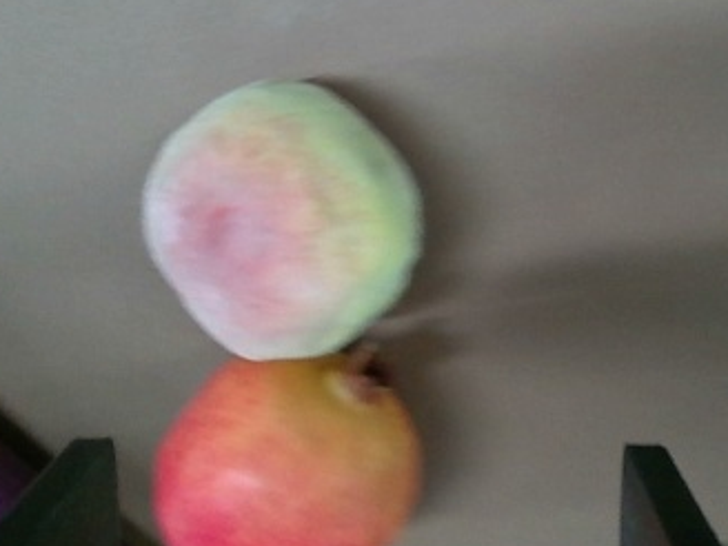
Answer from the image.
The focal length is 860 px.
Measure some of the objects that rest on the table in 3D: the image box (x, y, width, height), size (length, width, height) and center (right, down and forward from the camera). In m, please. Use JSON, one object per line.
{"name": "pink green peach", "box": [142, 82, 280, 278], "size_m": [0.072, 0.064, 0.066], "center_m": [-0.018, -0.020, 0.253]}

